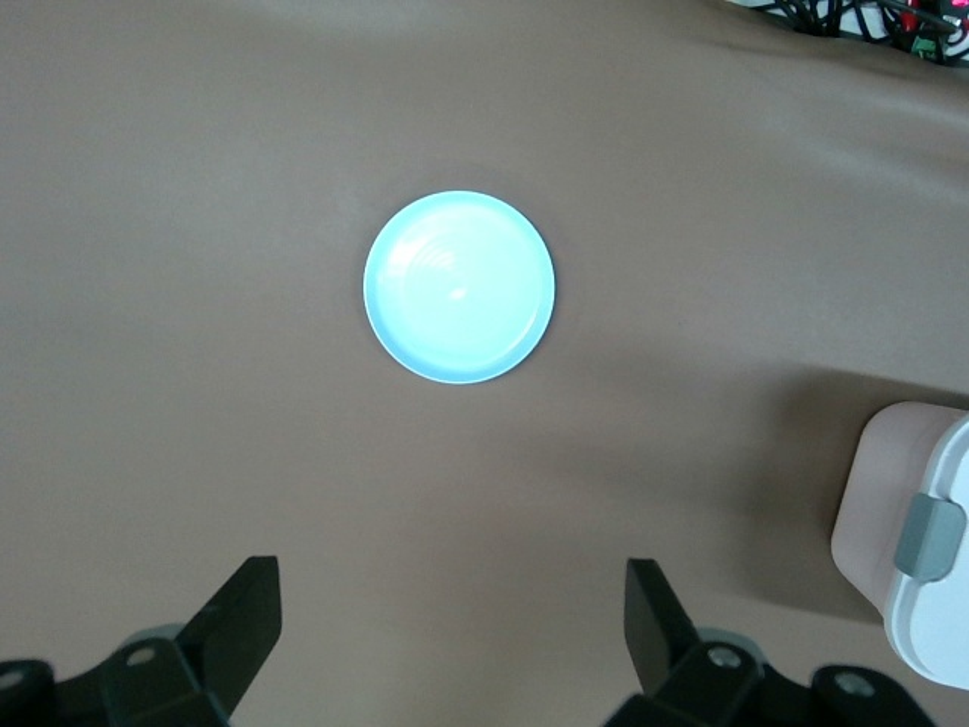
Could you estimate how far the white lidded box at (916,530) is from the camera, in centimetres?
About 45.6 centimetres

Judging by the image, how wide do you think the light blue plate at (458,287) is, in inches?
About 7.3 inches

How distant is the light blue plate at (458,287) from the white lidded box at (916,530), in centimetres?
About 44.1 centimetres

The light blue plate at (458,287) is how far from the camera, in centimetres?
About 58.4 centimetres

